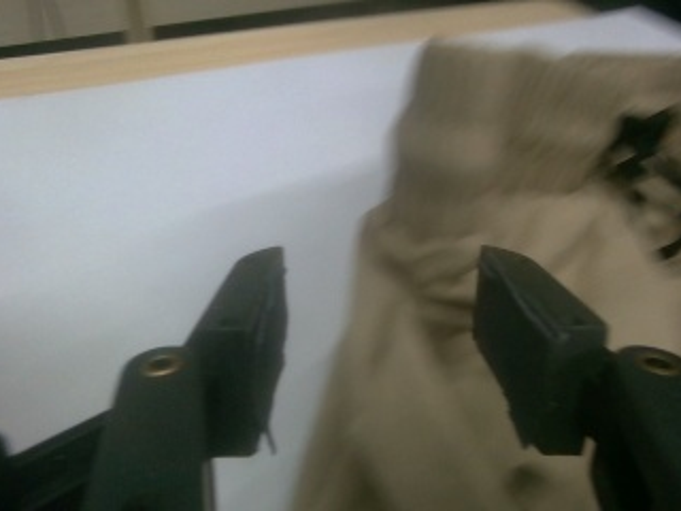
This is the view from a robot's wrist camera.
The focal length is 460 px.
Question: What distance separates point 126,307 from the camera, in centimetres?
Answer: Approx. 18.2 cm.

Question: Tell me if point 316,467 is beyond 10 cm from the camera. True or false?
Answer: True.

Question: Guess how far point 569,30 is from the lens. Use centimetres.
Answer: Approx. 47.3 cm.

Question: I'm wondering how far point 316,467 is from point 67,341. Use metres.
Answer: Approx. 0.103 m.

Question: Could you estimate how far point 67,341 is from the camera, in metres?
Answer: Approx. 0.169 m.

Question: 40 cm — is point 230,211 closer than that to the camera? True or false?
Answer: True.

